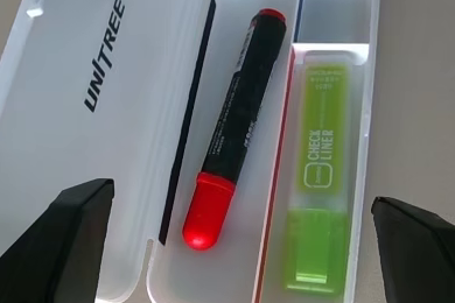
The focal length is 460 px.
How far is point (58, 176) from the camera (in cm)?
16.8
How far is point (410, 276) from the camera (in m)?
0.103
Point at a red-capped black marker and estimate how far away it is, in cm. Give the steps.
Pixel: (233, 133)
Edge pixels: (217, 124), (251, 135)
Apparent span = sqrt((251 - 217)^2 + (135 - 124)^2) = 36 px
Real span: about 1.7 cm
Distance = focal length * real span / apparent span = 460 * 1.7 / 36 = 21.7 cm
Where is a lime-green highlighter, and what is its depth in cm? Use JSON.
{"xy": [317, 180], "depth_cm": 19.9}
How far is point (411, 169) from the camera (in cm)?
20.6
